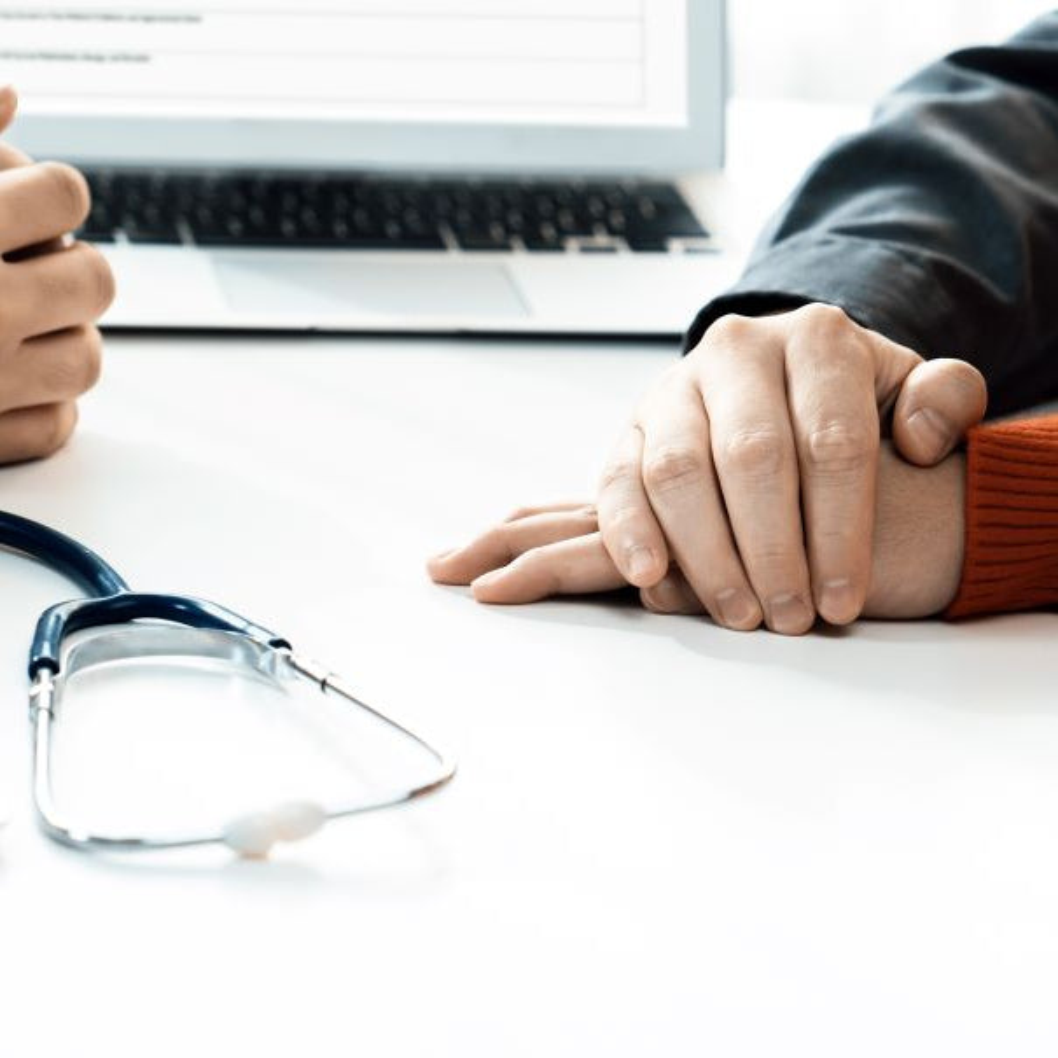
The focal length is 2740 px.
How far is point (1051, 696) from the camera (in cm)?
65.7
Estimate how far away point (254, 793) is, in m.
0.605
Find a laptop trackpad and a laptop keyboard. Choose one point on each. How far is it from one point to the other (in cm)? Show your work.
Laptop trackpad: at (362, 287), depth ≈ 95.2 cm
Laptop keyboard: at (389, 212), depth ≈ 102.6 cm
Offset across the image ≈ 3.5 cm
Depth offset = 102.6 − 95.2 = 7.4 cm
Distance = √(offset across the image² + depth offset²) = √(3.5² + 7.4²) = 8.2 cm
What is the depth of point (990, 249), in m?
0.850
